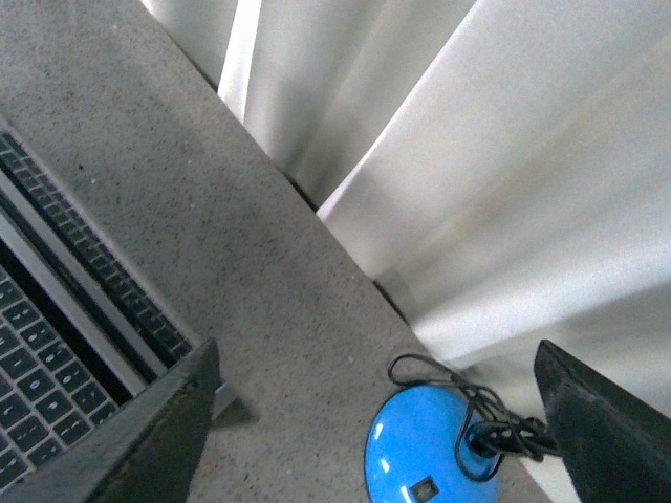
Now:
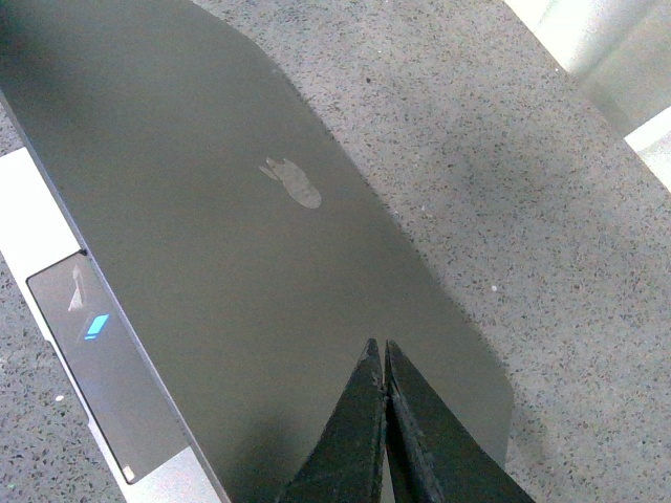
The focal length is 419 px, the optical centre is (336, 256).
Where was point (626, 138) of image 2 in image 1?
[316, 211]
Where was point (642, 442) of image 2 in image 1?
[315, 456]
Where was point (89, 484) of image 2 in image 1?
out of view
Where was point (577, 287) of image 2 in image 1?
[268, 337]
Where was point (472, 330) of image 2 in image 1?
hidden
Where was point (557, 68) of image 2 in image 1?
[262, 155]
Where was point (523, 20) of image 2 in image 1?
[236, 115]
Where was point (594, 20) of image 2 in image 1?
[279, 123]
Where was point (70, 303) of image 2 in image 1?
out of view
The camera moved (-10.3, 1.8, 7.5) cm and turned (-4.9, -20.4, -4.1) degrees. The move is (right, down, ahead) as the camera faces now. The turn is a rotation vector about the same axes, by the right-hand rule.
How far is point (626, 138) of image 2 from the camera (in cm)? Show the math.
Same point in image 1: (316, 211)
Lens distortion: small
Corrected for the turn = (316, 211) rotated by (4.9, 20.4, 4.1) degrees = (475, 175)
Disparity in x = 475 − 626 = -151 px
Pixels from centre = 475 − 336 = 139 px
Depth = (focal length × move right − pixels from centre × move ahead) ÷ disparity = (419 × (-10.3) − 139 × 7.5) ÷ (-151) = (-4315.7 − 1042.5) ÷ (-151) = -5358.2 ÷ (-151) = 35.5 cm
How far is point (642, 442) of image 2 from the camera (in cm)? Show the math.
Same point in image 1: (315, 456)
Lens distortion: small
Corrected for the turn = (315, 456) rotated by (4.9, 20.4, 4.1) degrees = (453, 424)
Disparity in x = 453 − 642 = -189 px
Pixels from centre = 453 − 336 = 117 px
Depth = (focal length × move right − pixels from centre × move ahead) ÷ disparity = (419 × (-10.3) − 117 × 7.5) ÷ (-189) = (-4315.7 − 877.5) ÷ (-189) = -5193.2 ÷ (-189) = 27.5 cm
